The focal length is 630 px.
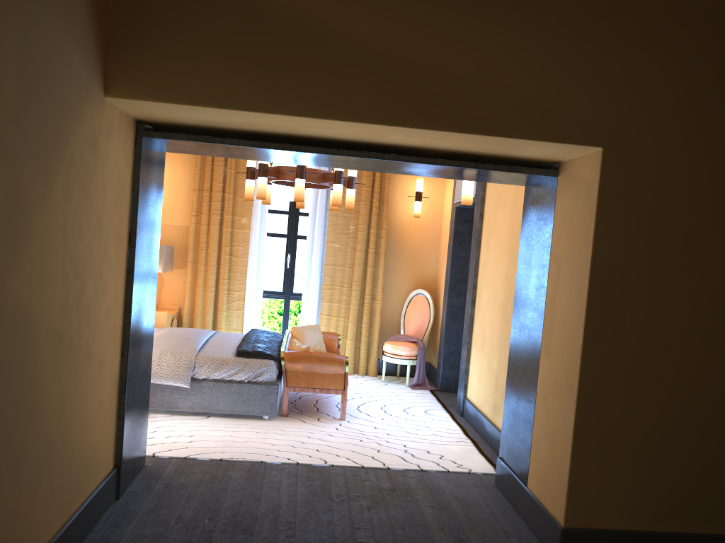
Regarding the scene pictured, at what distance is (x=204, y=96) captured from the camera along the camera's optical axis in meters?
3.04

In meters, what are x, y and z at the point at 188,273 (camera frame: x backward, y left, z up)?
(-7.60, 2.10, 0.14)

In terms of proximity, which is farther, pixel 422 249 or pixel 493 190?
pixel 422 249

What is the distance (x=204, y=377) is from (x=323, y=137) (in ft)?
8.96

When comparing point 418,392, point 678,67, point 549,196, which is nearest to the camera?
point 678,67

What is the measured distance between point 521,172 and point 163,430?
11.0 feet

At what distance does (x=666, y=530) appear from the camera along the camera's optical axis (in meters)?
3.38

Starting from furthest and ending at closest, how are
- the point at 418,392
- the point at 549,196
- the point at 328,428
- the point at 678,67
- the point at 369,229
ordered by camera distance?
the point at 369,229 → the point at 418,392 → the point at 328,428 → the point at 549,196 → the point at 678,67

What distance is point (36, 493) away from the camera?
8.39ft

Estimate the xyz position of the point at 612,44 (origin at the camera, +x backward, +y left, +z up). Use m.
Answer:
(-3.19, -1.27, 1.22)

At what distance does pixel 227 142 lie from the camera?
3598 millimetres

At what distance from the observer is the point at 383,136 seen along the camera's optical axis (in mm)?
3425

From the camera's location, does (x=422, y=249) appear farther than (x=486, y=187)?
Yes

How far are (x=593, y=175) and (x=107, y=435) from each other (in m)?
2.99

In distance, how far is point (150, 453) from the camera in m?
4.45

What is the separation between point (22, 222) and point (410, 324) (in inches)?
233

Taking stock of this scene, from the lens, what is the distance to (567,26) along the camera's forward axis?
10.4ft

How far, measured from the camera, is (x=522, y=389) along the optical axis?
4100 millimetres

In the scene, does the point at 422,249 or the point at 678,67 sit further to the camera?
the point at 422,249

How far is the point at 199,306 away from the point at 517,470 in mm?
4724

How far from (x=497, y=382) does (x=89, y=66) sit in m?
3.91

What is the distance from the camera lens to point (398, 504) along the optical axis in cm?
395

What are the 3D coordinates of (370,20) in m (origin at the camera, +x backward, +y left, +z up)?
(-3.09, -0.04, 1.30)
